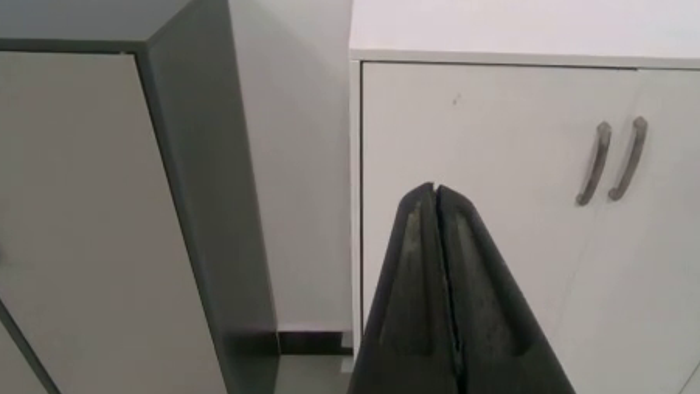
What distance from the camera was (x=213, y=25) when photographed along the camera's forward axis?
0.659 meters

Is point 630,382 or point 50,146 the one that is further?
point 630,382

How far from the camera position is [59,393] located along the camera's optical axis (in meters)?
0.756

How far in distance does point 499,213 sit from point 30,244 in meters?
0.529

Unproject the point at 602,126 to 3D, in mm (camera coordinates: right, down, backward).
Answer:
(247, -69, -479)

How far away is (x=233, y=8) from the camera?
2.369ft

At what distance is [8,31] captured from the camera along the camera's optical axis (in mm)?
492

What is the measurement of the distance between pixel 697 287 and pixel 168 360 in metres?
0.719

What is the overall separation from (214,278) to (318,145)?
0.892 ft

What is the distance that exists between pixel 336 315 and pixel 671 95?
0.746 m

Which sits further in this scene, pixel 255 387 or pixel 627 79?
pixel 255 387

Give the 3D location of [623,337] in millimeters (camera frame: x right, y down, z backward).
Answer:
(388, 200, -679)

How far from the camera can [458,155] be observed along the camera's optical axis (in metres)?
0.508

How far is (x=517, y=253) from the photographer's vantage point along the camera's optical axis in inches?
22.68

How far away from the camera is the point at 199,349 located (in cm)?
69.7

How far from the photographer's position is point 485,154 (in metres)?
0.506

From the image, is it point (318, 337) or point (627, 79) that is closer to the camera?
point (627, 79)
